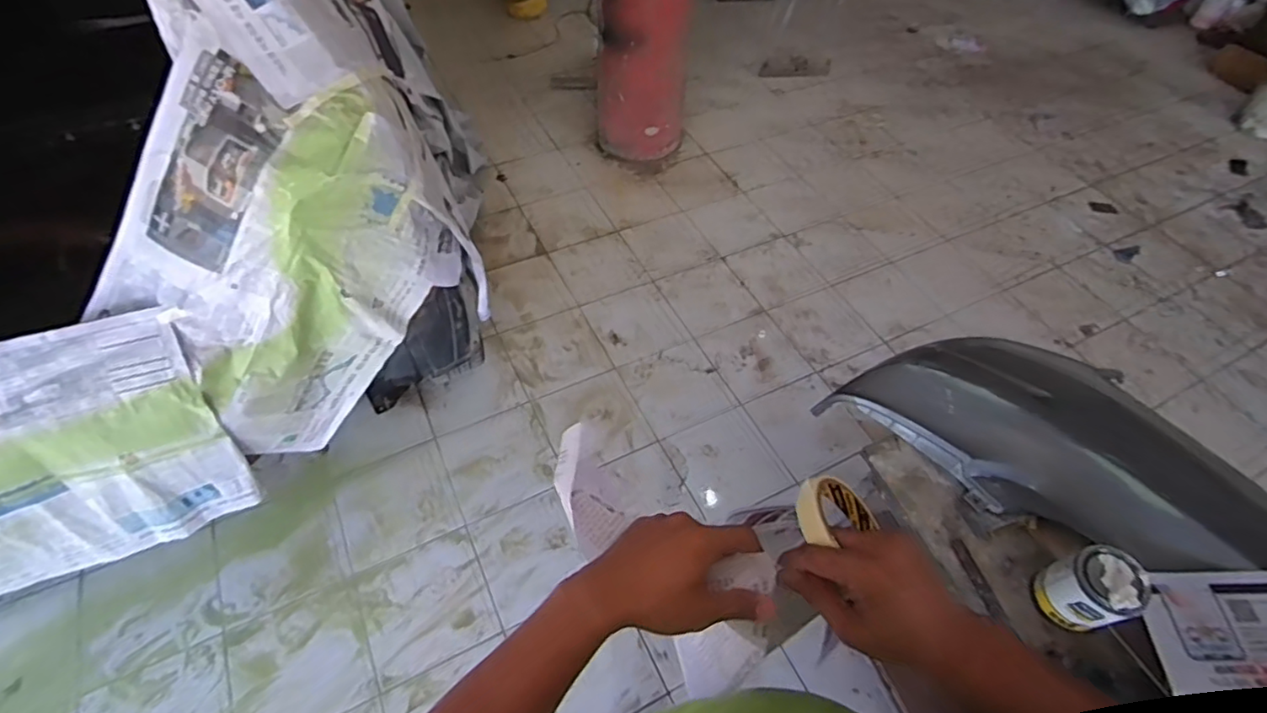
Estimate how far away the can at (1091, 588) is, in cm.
92.1
